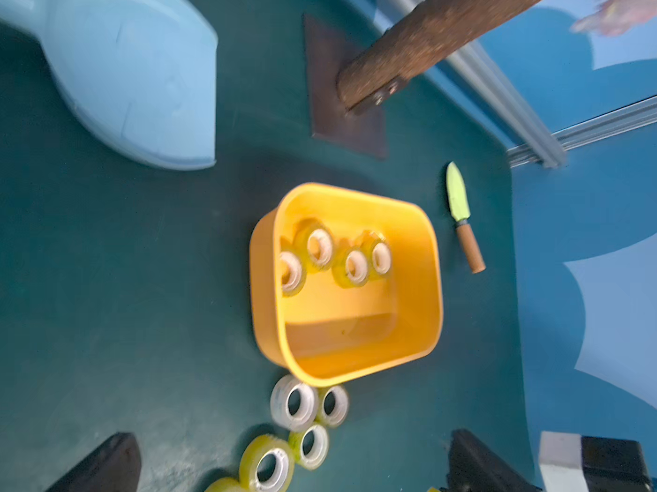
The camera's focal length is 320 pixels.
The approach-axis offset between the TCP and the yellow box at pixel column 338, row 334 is 213 mm.
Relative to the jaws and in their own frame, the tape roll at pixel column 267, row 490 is 23 mm left, 201 mm down and 91 mm forward.
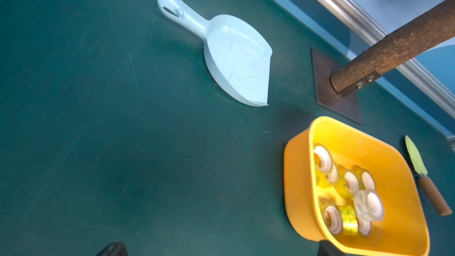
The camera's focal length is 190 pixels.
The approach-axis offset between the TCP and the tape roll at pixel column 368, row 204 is 153 mm.
